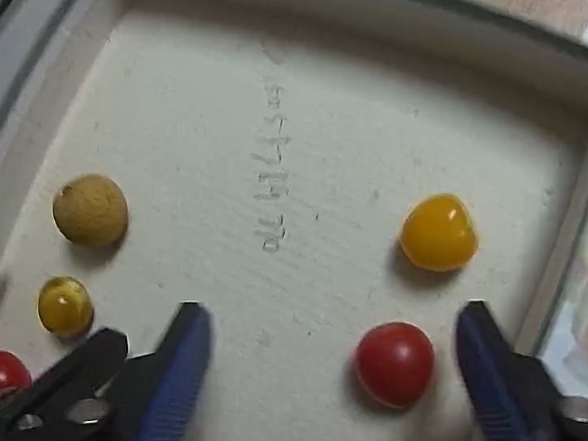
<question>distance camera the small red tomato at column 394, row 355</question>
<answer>12.7 cm</answer>
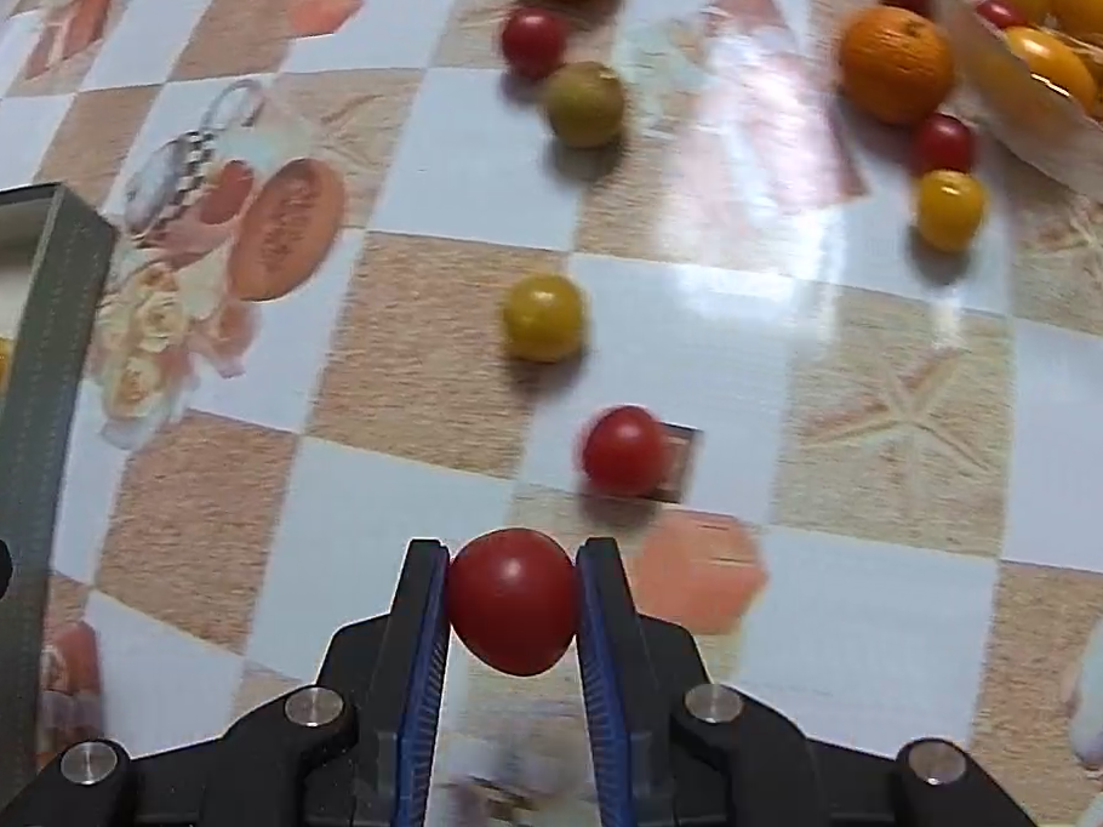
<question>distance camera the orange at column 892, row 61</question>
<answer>17.4 cm</answer>
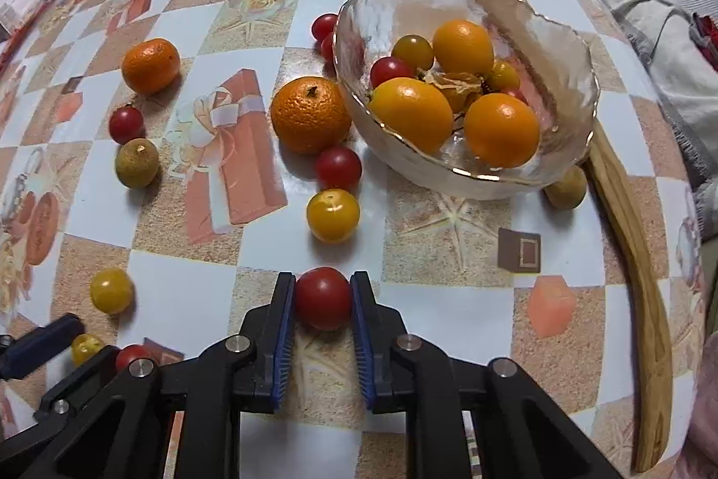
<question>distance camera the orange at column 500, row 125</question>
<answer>11.4 cm</answer>
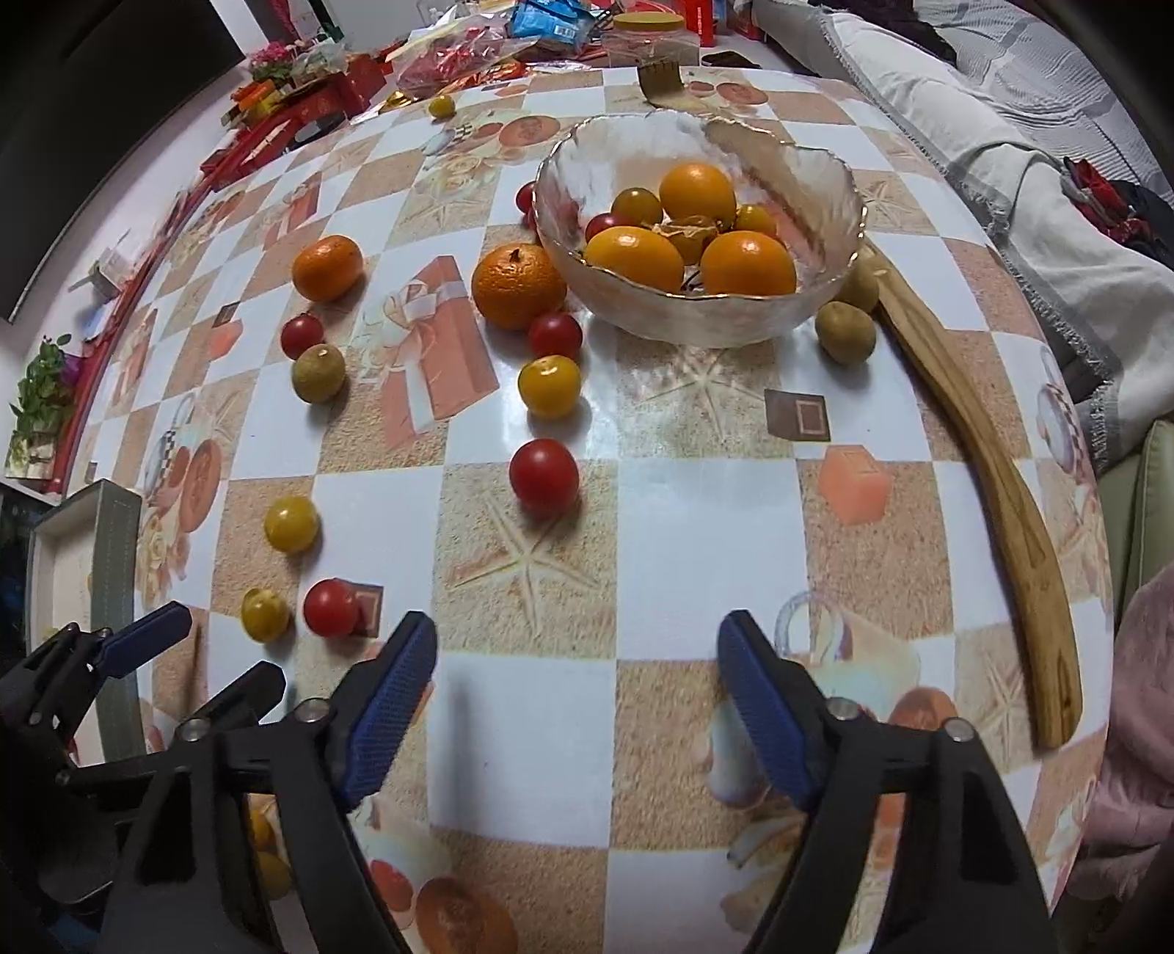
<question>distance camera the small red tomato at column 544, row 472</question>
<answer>13.4 cm</answer>
